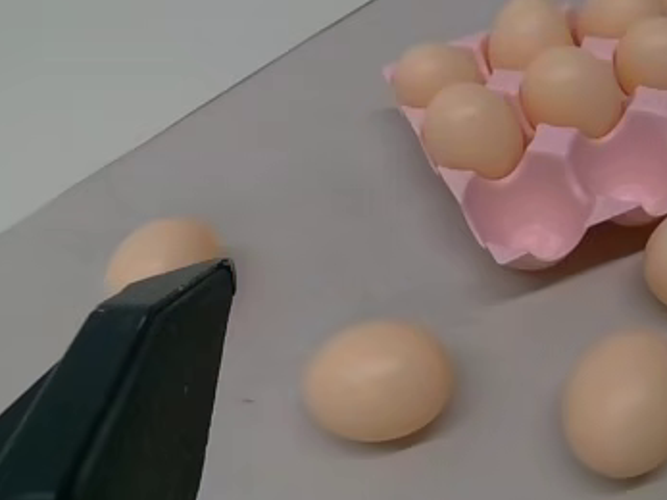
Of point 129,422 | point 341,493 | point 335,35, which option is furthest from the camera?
point 335,35

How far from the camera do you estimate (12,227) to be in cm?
34.8

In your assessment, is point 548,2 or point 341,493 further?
point 548,2

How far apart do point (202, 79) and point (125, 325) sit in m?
0.346

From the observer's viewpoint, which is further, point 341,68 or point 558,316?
point 341,68

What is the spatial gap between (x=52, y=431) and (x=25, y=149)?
0.353 m

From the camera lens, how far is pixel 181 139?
0.374 m

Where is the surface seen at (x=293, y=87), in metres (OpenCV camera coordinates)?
(-0.020, -0.083, 0.389)

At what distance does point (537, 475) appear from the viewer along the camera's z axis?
0.224 m

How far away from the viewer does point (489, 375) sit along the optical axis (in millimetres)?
252

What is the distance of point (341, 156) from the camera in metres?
0.346

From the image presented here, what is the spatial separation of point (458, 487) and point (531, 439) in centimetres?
2.8

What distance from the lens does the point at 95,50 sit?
447 millimetres

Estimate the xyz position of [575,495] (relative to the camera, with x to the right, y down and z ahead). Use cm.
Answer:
(7.1, 7.3, 21.8)

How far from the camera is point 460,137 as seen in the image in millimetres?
291

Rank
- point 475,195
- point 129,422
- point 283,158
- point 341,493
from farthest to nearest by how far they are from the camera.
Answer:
point 283,158 → point 475,195 → point 341,493 → point 129,422

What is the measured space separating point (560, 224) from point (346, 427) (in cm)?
11.2

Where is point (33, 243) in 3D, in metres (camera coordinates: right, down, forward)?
(-0.128, -0.003, 0.339)

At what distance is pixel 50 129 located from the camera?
39.8 centimetres

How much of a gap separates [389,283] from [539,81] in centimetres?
10.1

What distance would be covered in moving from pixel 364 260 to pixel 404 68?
8.8 centimetres

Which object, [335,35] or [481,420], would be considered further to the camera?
[335,35]

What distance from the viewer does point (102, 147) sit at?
38.0 centimetres
